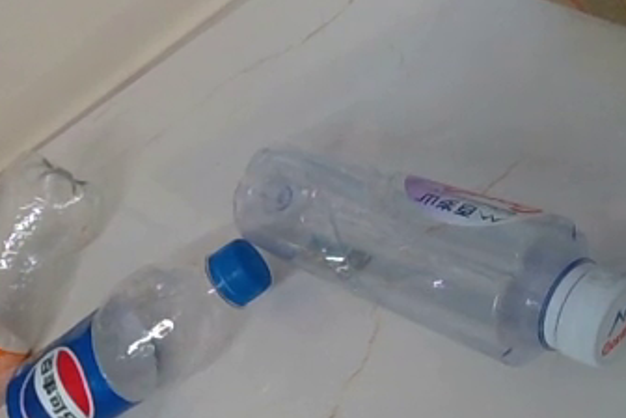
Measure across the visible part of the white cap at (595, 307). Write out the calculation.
Actual size ≈ 2.9 cm
Endpoints: (575, 358), (609, 273)
Size in pixels = √((609 − 575)² + (358 − 273)²) = 92 px
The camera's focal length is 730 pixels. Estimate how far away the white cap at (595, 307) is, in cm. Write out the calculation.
Distance from the camera = focal length × actual size / size in pixels = 730 × 2.9 / 92 = 23.0 cm
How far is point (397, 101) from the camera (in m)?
0.372
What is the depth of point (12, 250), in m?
0.496
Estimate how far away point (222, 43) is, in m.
0.499
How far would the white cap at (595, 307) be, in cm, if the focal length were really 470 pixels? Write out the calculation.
Distance from the camera = focal length × actual size / size in pixels = 470 × 2.9 / 92 = 14.8 cm
